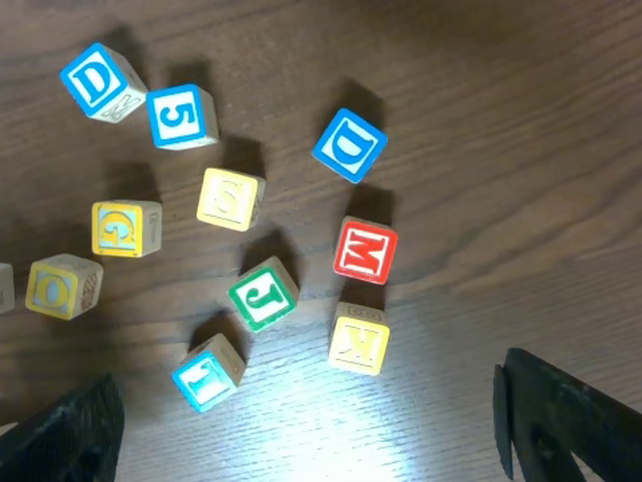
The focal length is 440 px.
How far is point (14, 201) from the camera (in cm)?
28.4
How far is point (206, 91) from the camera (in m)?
0.265
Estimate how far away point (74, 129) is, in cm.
27.4
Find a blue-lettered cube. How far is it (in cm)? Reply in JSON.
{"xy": [351, 145], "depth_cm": 23.2}
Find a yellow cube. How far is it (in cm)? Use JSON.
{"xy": [232, 189], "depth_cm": 24.1}
